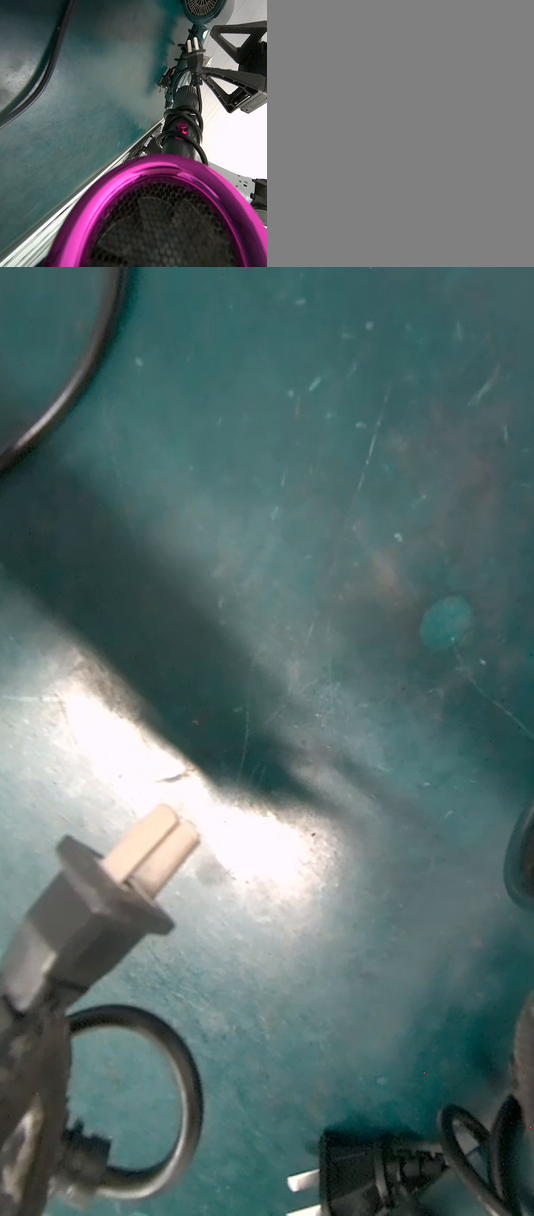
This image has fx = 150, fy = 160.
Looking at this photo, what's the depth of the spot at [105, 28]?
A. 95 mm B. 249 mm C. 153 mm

C. 153 mm

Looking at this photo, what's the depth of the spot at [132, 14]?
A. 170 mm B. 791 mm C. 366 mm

A. 170 mm

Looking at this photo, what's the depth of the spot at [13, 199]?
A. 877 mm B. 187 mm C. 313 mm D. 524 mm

B. 187 mm

